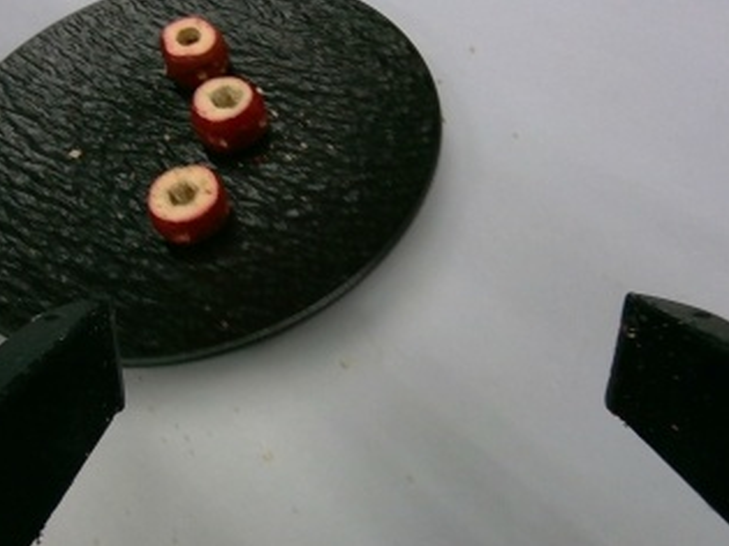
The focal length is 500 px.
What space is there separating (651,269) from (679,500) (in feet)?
0.257

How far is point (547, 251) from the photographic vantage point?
196mm

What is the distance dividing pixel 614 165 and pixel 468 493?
0.146 meters

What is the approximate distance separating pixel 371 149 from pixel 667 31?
0.170m

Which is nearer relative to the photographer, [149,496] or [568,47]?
[149,496]

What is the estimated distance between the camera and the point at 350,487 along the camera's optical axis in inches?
6.05

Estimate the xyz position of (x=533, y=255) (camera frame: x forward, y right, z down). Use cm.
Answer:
(19.5, 6.3, -0.6)

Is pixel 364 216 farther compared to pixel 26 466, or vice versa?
pixel 364 216

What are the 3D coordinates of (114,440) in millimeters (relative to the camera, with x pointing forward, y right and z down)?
(158, -83, 56)

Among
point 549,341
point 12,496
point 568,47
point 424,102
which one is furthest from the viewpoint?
point 568,47

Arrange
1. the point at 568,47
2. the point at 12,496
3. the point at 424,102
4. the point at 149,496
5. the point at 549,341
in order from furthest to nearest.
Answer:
the point at 568,47
the point at 424,102
the point at 549,341
the point at 149,496
the point at 12,496

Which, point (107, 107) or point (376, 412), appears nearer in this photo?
point (376, 412)

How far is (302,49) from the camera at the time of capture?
232mm

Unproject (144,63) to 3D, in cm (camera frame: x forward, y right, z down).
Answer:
(23.4, -10.6, -10.2)

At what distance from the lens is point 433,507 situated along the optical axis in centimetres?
15.1

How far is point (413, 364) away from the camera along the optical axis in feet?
0.569

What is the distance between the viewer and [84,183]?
199mm

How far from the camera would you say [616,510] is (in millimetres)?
152

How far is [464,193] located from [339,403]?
0.327ft

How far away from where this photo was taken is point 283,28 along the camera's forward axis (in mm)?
237

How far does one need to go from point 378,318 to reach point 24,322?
0.120m

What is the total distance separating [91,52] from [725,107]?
11.42 inches

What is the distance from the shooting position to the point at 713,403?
78 millimetres
